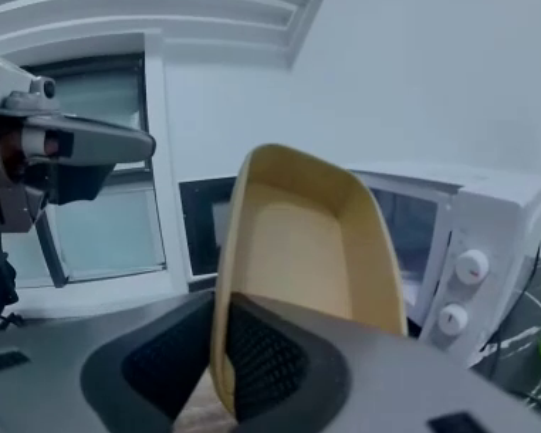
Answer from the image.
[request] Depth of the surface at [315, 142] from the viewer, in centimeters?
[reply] Looks like 138.0 centimeters.
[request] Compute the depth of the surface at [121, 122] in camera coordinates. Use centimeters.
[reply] 117.6 centimeters.
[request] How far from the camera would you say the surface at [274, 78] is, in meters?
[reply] 1.342 meters or so.
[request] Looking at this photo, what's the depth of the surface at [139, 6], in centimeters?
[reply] Estimated at 76.8 centimeters.
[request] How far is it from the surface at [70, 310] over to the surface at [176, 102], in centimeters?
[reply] It's about 158.2 centimeters.
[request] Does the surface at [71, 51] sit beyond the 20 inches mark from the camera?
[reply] Yes.
